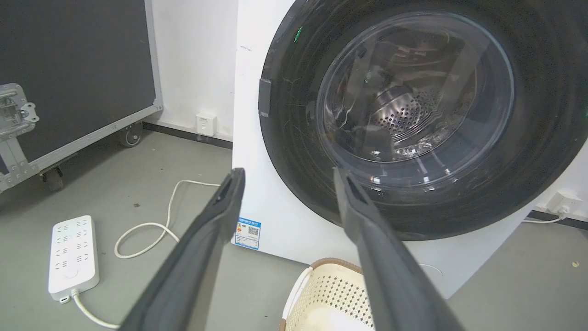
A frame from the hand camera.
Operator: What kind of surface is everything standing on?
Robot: A plain grey floor
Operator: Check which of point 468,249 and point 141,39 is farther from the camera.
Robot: Point 141,39
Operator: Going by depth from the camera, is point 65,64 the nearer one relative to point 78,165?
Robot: Yes
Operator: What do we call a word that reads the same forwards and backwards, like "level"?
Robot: It is called a palindrome.
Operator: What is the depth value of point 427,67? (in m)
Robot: 0.364 metres
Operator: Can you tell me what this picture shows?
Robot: A white front-loading washing machine with a big round dark-rimmed door stands in a room, with a pale basket in front of it, a white power strip on the floor, a dark wheeled case to the left, and two dark gripper fingers in the foreground.
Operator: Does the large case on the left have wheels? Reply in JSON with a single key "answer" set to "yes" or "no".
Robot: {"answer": "yes"}
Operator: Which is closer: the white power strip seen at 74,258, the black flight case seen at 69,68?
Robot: The white power strip
